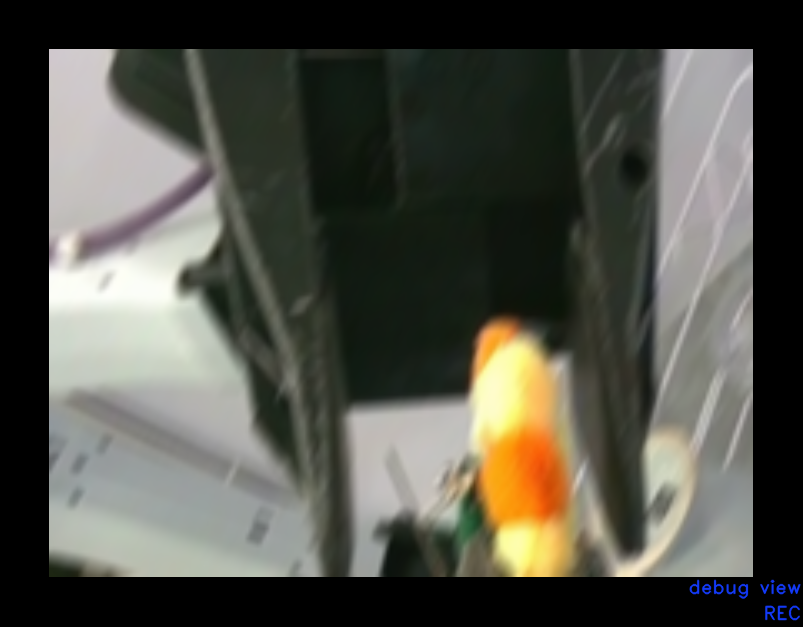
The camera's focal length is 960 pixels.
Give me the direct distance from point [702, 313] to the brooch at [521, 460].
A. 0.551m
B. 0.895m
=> A. 0.551m
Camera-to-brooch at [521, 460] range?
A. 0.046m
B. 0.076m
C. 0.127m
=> C. 0.127m
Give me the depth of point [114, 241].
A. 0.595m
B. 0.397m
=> B. 0.397m
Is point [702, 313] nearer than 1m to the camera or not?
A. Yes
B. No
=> A. Yes
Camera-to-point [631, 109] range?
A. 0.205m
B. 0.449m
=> A. 0.205m
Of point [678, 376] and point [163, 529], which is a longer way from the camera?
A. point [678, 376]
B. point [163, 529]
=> A. point [678, 376]
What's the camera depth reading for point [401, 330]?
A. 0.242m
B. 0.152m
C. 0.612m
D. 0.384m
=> A. 0.242m
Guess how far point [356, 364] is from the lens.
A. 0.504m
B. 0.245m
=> B. 0.245m
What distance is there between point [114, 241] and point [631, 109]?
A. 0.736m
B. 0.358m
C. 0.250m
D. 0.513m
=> C. 0.250m
